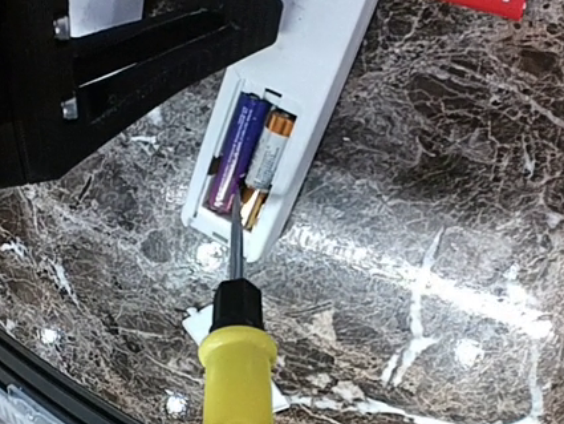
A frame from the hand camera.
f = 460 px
further back: the point at (x=197, y=71) or the point at (x=312, y=265) = point at (x=312, y=265)
the point at (x=24, y=122) / the point at (x=483, y=388) distance (mm) = 186
camera range to the point at (x=337, y=309) (mm) = 180
the point at (x=74, y=285) z-depth (mm) = 237
point-to-point distance the point at (x=337, y=309)–the point at (x=82, y=247) (mm) = 137
Euclidean the point at (x=197, y=71)–the point at (x=312, y=265) (mm) = 91
depth of the point at (x=483, y=388) (mm) = 166
camera range to the point at (x=24, y=122) (mm) = 92
